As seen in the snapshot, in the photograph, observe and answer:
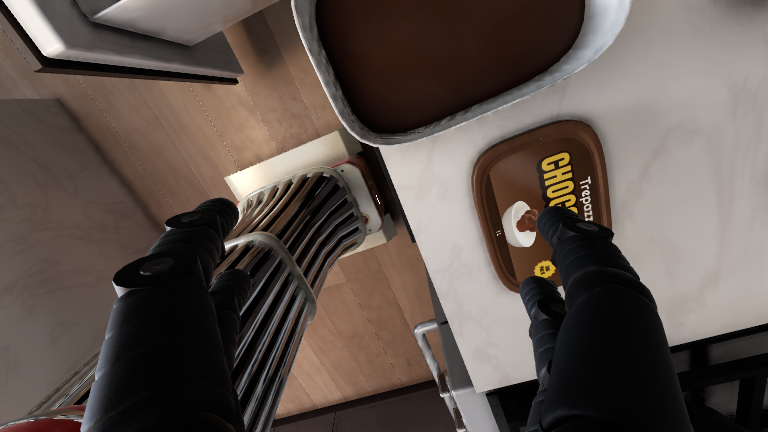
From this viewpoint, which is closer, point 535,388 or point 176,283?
point 176,283

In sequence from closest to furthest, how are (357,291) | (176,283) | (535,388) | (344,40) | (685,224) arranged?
(176,283) → (344,40) → (685,224) → (535,388) → (357,291)

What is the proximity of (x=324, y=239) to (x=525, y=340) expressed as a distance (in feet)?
2.103

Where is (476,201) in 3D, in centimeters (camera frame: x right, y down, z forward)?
(8.7, -1.4, 26.9)

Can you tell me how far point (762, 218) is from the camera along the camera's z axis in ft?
0.919

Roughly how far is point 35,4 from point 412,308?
1.469m

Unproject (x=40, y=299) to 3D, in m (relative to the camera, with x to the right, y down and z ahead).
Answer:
(-1.042, 0.253, 0.865)

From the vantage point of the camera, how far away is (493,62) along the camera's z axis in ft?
0.592

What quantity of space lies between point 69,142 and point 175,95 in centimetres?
43.7

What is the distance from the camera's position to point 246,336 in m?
0.448

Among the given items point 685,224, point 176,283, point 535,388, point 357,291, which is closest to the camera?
point 176,283

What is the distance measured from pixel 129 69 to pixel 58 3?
0.137 meters

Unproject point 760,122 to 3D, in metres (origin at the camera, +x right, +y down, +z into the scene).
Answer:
(0.325, -0.081, 0.246)

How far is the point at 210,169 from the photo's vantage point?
1.204 meters

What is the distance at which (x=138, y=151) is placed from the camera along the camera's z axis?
1180 mm

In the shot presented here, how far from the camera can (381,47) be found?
0.178 meters

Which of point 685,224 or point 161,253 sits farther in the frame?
point 685,224

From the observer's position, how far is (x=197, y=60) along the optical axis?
0.717 meters

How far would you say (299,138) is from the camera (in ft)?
3.767

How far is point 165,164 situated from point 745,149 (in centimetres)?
156.8

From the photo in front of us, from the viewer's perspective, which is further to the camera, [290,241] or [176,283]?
[290,241]

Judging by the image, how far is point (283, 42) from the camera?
3.342ft

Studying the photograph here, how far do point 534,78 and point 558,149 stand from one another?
0.095 m
